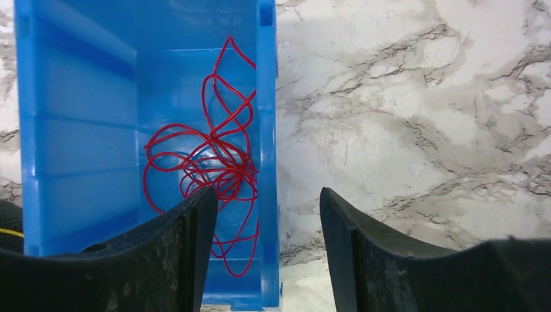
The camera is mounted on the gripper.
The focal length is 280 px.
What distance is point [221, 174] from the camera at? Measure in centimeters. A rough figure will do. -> about 25 centimeters
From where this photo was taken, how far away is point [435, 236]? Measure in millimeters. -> about 270 millimeters
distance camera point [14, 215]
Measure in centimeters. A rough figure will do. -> about 28 centimeters
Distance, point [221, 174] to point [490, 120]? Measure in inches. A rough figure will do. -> about 10 inches
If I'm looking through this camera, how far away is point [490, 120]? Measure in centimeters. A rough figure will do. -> about 27 centimeters
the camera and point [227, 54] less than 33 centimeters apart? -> yes
